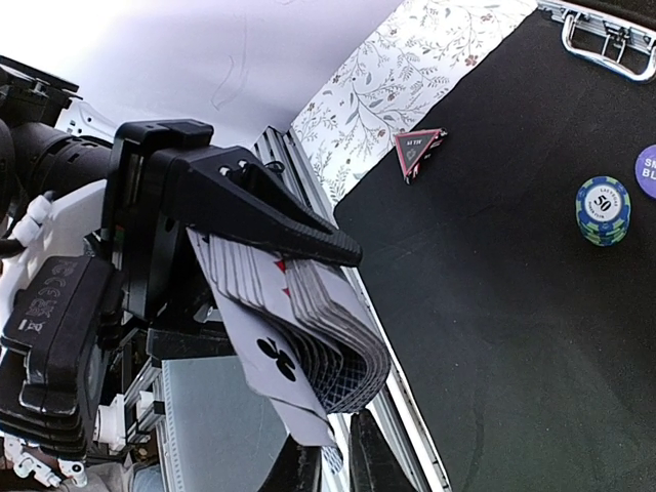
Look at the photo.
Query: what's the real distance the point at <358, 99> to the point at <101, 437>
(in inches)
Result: 39.4 in
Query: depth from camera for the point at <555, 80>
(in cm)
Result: 25.6 cm
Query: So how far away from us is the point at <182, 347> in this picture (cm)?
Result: 13.3 cm
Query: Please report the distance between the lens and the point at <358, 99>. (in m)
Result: 0.466 m
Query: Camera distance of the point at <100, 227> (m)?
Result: 0.117 m
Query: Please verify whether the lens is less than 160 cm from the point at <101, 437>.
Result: yes
